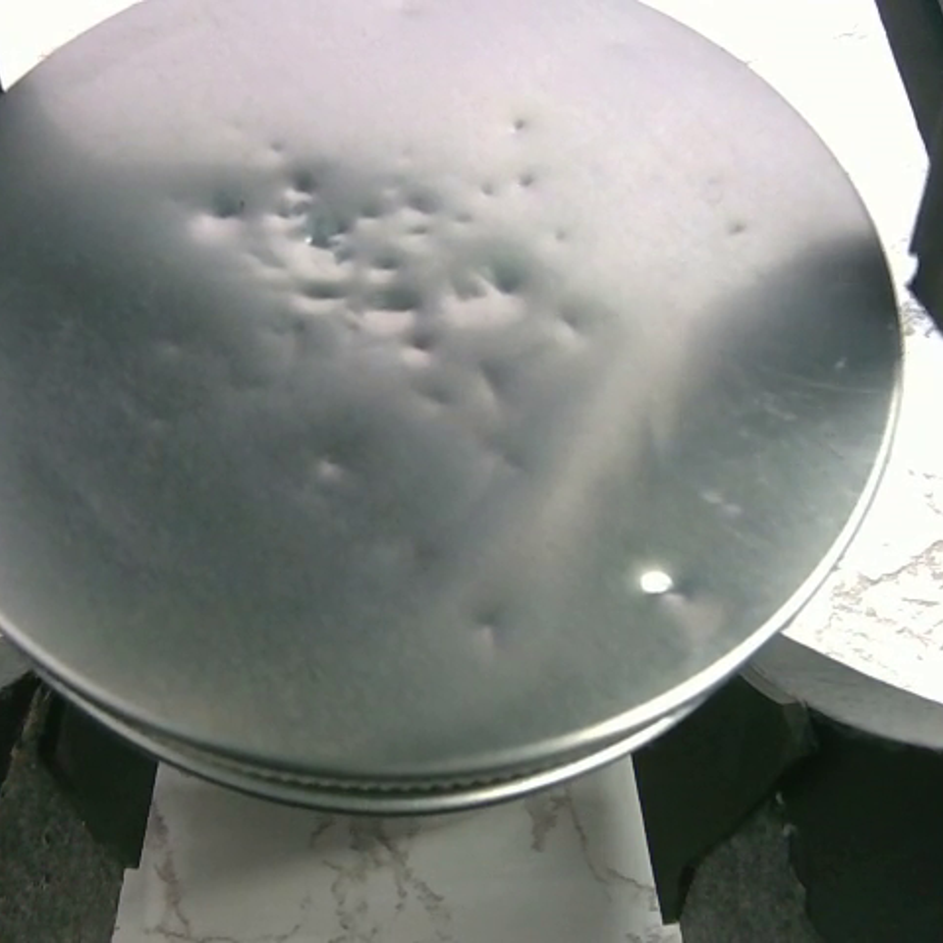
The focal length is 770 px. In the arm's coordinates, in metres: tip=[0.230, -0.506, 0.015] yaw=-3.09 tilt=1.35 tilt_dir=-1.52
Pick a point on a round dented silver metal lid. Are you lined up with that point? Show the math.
Round dented silver metal lid: at (391, 378)
Spot straight below the gripper: (401, 570)
Gap right in the picture ≈ 0.002 m
Gap up in the picture ≈ -0.017 m (measured in the arm's xy plane; from this camera angle, the point appears above the landing spot)
Picture right, in the arm's axes = (cos(yaw), sin(yaw)) = (cos(-3.09), sin(-3.09)) = (-0.999, -0.052)
Picture up, in the arm's axes = (-sin(yaw), cos(yaw)) = (0.052, -0.999)
Move = gap right × picture right + gap up × picture up = 0.002 × (-0.999, -0.052) + (-0.017) × (0.052, -0.999) = (-0.003, 0.017) m
Goal = tip + move = (0.230, -0.506) + (-0.003, 0.017) = (0.227, -0.489) m
Distance to move = √((-0.003)² + 0.017²) = 0.017 m
Lined up (within 0.02 m)? 0.017 < 0.02, so yes
